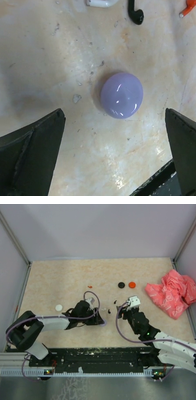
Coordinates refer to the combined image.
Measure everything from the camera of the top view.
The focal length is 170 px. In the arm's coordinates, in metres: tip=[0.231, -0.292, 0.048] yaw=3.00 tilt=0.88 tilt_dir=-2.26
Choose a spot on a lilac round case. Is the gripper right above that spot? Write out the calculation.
Lilac round case: pixel (121, 95)
Where the gripper would land: (101, 107)
Error right in the picture ~ 0.018 m
Error up in the picture ~ 0.012 m
Picture right, in the arm's axes = (cos(yaw), sin(yaw)) = (cos(3.00), sin(3.00)) = (-0.990, 0.141)
Picture up, in the arm's axes = (-sin(yaw), cos(yaw)) = (-0.141, -0.990)
Move = error right * picture right + error up * picture up = 0.018 * (-0.990, 0.141) + 0.012 * (-0.141, -0.990) = (-0.020, -0.009) m
Goal = tip + move = (0.231, -0.292) + (-0.020, -0.009) = (0.211, -0.301) m
Length of the move = sqrt((-0.020)**2 + (-0.009)**2) = 0.022 m
Lined up (within 0.02 m)? 0.022 >= 0.02, so no
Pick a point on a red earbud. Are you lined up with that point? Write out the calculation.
Red earbud: pixel (190, 6)
Where the gripper would land: (101, 107)
Error right in the picture ~ 0.132 m
Error up in the picture ~ 0.117 m
Picture right, in the arm's axes = (cos(yaw), sin(yaw)) = (cos(3.00), sin(3.00)) = (-0.990, 0.141)
Picture up, in the arm's axes = (-sin(yaw), cos(yaw)) = (-0.141, -0.990)
Move = error right * picture right + error up * picture up = 0.132 * (-0.990, 0.141) + 0.117 * (-0.141, -0.990) = (-0.147, -0.097) m
Goal = tip + move = (0.231, -0.292) + (-0.147, -0.097) = (0.084, -0.389) m
Length of the move = sqrt((-0.147)**2 + (-0.097)**2) = 0.176 m
Lined up (within 0.02 m)? 0.176 >= 0.02, so no
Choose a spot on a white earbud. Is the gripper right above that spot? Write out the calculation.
White earbud: pixel (110, 0)
Where the gripper would land: (101, 107)
Error right in the picture ~ 0.009 m
Error up in the picture ~ 0.100 m
Picture right, in the arm's axes = (cos(yaw), sin(yaw)) = (cos(3.00), sin(3.00)) = (-0.990, 0.141)
Picture up, in the arm's axes = (-sin(yaw), cos(yaw)) = (-0.141, -0.990)
Move = error right * picture right + error up * picture up = 0.009 * (-0.990, 0.141) + 0.100 * (-0.141, -0.990) = (-0.023, -0.098) m
Goal = tip + move = (0.231, -0.292) + (-0.023, -0.098) = (0.208, -0.390) m
Length of the move = sqrt((-0.023)**2 + (-0.098)**2) = 0.101 m
Lined up (within 0.02 m)? 0.101 >= 0.02, so no
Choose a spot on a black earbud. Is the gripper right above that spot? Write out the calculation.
Black earbud: pixel (136, 10)
Where the gripper would land: (101, 107)
Error right in the picture ~ 0.047 m
Error up in the picture ~ 0.100 m
Picture right, in the arm's axes = (cos(yaw), sin(yaw)) = (cos(3.00), sin(3.00)) = (-0.990, 0.141)
Picture up, in the arm's axes = (-sin(yaw), cos(yaw)) = (-0.141, -0.990)
Move = error right * picture right + error up * picture up = 0.047 * (-0.990, 0.141) + 0.100 * (-0.141, -0.990) = (-0.061, -0.092) m
Goal = tip + move = (0.231, -0.292) + (-0.061, -0.092) = (0.170, -0.384) m
Length of the move = sqrt((-0.061)**2 + (-0.092)**2) = 0.110 m
Lined up (within 0.02 m)? 0.110 >= 0.02, so no
